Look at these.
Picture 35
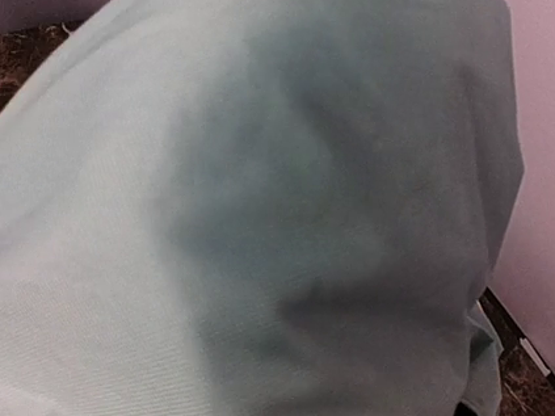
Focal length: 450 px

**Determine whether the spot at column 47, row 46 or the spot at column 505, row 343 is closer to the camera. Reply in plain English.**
The spot at column 505, row 343 is closest.

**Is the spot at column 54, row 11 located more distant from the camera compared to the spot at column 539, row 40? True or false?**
True.

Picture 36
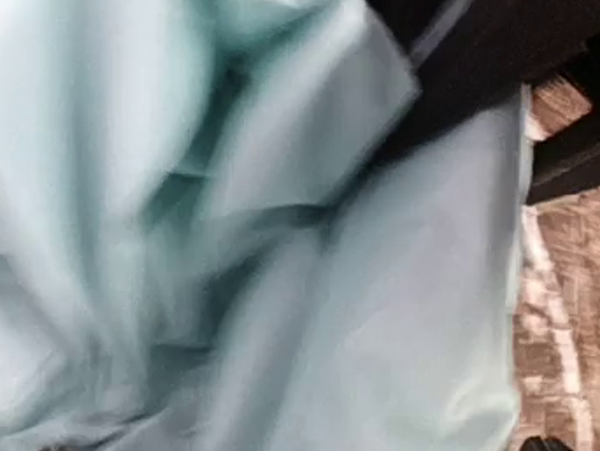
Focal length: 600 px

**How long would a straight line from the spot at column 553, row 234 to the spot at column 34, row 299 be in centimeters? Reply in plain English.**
~18.2cm

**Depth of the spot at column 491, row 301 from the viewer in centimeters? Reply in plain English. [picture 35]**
Roughly 54.3cm.

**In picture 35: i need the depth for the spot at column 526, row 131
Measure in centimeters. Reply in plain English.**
It's about 45.9cm away.

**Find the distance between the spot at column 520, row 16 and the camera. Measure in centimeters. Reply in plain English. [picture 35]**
42.2cm, roughly.

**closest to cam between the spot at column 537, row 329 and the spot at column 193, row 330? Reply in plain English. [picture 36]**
The spot at column 193, row 330 is closer.

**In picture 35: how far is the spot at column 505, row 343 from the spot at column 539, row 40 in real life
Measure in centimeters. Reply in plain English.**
Close to 37.1cm.

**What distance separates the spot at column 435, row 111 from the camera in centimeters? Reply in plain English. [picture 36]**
Roughly 11.3cm from the viewpoint.

